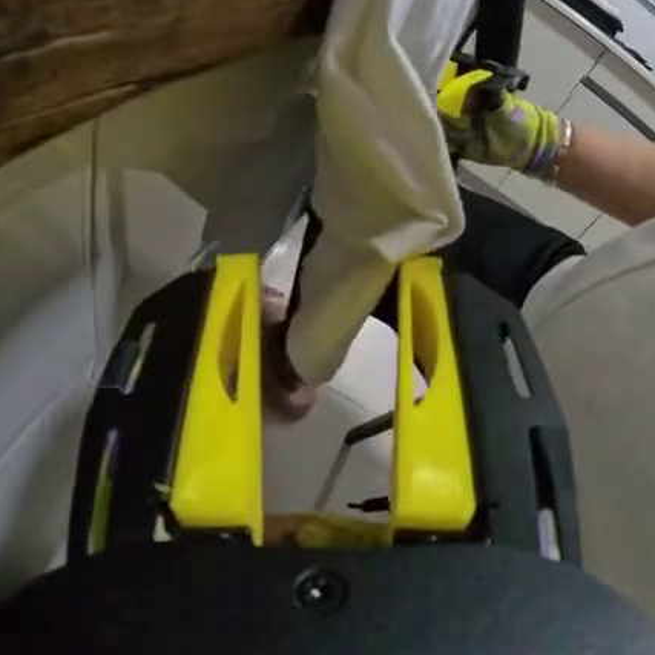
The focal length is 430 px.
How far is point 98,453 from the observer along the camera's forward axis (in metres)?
0.073

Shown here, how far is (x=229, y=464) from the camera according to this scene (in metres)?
0.073

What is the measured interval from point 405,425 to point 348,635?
3.8cm

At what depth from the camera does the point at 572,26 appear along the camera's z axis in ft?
3.137

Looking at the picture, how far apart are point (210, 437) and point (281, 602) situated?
0.033 metres

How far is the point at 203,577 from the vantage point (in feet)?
0.174

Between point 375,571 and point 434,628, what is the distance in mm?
11

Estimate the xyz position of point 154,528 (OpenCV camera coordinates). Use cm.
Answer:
(-2.8, 3.3, 6.4)

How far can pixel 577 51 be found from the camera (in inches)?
39.21

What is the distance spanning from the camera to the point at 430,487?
7.0 centimetres

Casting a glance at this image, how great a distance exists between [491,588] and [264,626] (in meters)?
0.030

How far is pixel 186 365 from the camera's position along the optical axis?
86 mm

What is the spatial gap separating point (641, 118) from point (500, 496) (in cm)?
150.8

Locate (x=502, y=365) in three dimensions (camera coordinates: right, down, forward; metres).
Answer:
(0.036, 0.009, 0.087)

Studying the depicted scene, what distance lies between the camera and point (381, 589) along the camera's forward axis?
2.06 inches

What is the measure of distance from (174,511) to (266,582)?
0.023 meters

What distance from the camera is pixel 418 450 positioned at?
0.075m

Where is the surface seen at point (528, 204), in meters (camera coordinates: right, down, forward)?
(0.709, -0.414, 1.375)
